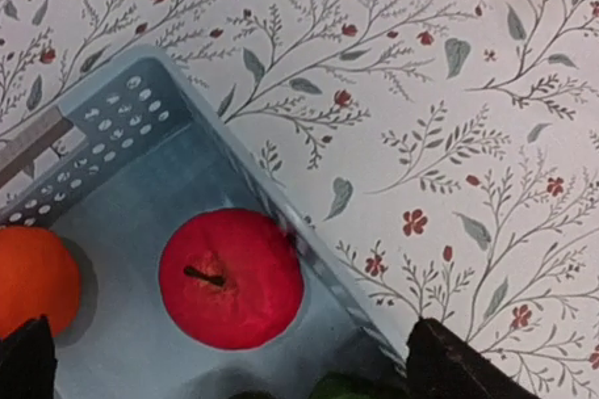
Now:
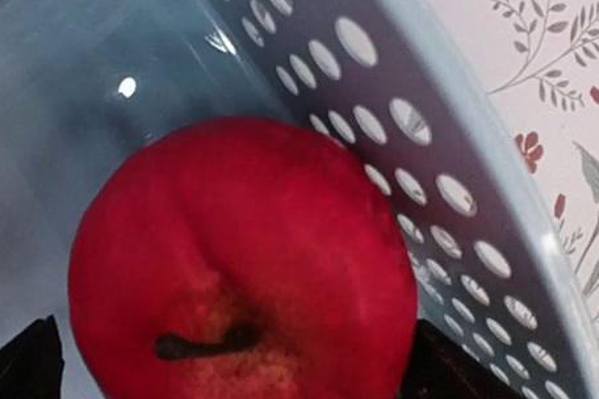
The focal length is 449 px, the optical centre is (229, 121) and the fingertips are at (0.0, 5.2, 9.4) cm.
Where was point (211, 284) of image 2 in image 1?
[209, 256]
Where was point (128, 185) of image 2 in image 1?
[185, 227]
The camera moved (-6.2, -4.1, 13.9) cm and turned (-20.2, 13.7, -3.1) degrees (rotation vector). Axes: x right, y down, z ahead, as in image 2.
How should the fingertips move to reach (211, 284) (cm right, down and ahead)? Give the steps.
Same point in image 1: (209, 256)
Lens distortion: small
With the camera's turn undone = (209, 256) rotated by (20.2, -13.7, 3.1) degrees = (97, 91)
Disparity in y = 91 - 284 = -193 px
Pixels from centre = 91 - 121 = -30 px
Depth = (focal length * move down - pixels from centre * move ahead) / disparity = (449 * (-4.1) - (-30) * 13.9) / (-193) = (-1840.9 - (-417)) / (-193) = -1423.9 / (-193) = 7.4 cm
Right of the camera = (x - centre x) * depth / focal length = (211 - 229) * 7.4 / 449 = -0.3 cm
Down from the camera = (y - centre y) * depth / focal length = (284 - 121) * 7.4 / 449 = 2.7 cm
Offset = (right, down, depth) - fingertips = (-0.3, 2.7, 7.4) - (0.0, 5.2, 9.4) = (-0.3, -2.5, -2.0) cm
Between the fingers? no
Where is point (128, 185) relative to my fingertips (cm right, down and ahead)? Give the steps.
Same point in image 1: (185, 227)
Lens distortion: small
With the camera's turn undone = (185, 227) rotated by (20.2, -13.7, 3.1) degrees = (71, 62)
Disparity in y = 62 - 185 = -123 px
Pixels from centre = 62 - 121 = -59 px
Depth = (focal length * move down - pixels from centre * move ahead) / disparity = (449 * (-4.1) - (-59) * 13.9) / (-123) = (-1840.9 - (-820.1)) / (-123) = -1020.8 / (-123) = 8.3 cm
Right of the camera = (x - centre x) * depth / focal length = (128 - 229) * 8.3 / 449 = -1.9 cm
Down from the camera = (y - centre y) * depth / focal length = (185 - 121) * 8.3 / 449 = 1.2 cm
Offset = (right, down, depth) - fingertips = (-1.9, 1.2, 8.3) - (0.0, 5.2, 9.4) = (-1.9, -4.0, -1.1) cm
Between the fingers? no
